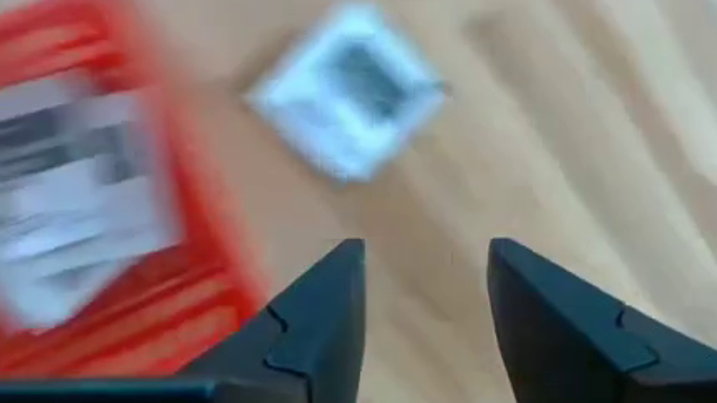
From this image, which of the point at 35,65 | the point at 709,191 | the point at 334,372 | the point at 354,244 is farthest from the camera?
the point at 709,191

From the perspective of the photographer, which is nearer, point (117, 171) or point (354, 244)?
point (354, 244)

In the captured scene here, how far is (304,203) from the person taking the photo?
0.224 m

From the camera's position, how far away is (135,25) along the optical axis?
0.196 metres

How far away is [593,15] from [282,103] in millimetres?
148

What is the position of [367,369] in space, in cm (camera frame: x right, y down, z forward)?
(0.4, 7.5, 24.6)

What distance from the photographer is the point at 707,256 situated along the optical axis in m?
0.281

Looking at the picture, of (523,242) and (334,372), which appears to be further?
(523,242)

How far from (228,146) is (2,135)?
0.077 metres

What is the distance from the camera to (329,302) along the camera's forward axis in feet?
0.254

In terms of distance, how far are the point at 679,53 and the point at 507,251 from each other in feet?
0.719

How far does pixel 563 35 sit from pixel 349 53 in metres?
0.101

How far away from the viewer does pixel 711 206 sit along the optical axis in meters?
0.275

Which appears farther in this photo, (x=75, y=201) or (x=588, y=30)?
(x=588, y=30)

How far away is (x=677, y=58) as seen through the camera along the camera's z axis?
0.831 feet

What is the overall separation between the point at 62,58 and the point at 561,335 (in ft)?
0.631

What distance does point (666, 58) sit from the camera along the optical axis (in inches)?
9.91

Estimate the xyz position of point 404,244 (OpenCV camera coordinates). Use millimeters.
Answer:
(20, 19, 238)

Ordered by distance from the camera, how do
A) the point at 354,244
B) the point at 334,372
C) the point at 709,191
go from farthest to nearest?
the point at 709,191 → the point at 354,244 → the point at 334,372

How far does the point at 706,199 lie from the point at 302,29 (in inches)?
8.86

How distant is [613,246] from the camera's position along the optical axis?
0.870ft

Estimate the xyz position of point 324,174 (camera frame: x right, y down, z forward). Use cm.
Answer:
(-1.4, -1.1, 22.3)

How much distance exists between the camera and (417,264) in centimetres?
24.1
